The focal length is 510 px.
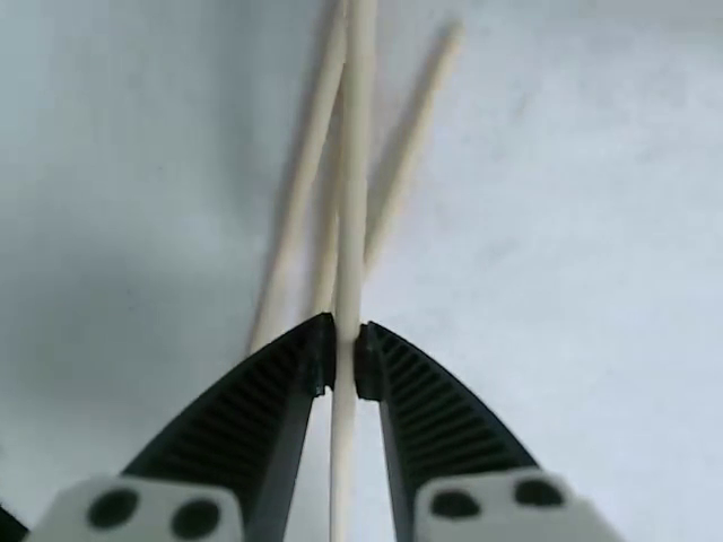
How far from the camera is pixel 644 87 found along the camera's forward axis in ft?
0.454

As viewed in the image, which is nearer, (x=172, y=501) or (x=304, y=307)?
(x=172, y=501)

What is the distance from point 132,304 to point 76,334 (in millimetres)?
20

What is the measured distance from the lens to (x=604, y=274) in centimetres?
15.2

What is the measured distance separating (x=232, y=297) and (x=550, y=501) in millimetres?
106

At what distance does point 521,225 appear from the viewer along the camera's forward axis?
148 mm

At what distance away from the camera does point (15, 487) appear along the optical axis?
168 millimetres

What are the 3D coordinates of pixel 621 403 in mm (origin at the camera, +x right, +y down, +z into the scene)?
(80, 42, 164)

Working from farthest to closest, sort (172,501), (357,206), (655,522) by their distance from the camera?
1. (655,522)
2. (357,206)
3. (172,501)

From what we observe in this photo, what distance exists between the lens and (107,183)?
0.142 meters

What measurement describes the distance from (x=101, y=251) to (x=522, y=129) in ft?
0.408

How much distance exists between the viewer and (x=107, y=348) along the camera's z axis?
0.156 meters

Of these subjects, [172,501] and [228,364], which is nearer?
[172,501]

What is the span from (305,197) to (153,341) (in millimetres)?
65

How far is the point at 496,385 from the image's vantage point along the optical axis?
162mm

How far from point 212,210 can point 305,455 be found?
84 millimetres

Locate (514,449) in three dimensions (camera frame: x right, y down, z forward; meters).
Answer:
(0.025, 0.031, 0.090)

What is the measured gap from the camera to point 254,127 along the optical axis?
0.139m

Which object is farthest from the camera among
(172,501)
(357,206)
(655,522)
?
(655,522)

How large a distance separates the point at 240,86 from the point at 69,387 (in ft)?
0.349

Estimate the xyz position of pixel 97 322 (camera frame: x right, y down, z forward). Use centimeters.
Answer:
(-8.2, 1.5, 15.3)

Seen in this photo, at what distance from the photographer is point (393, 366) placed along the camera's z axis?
0.117m
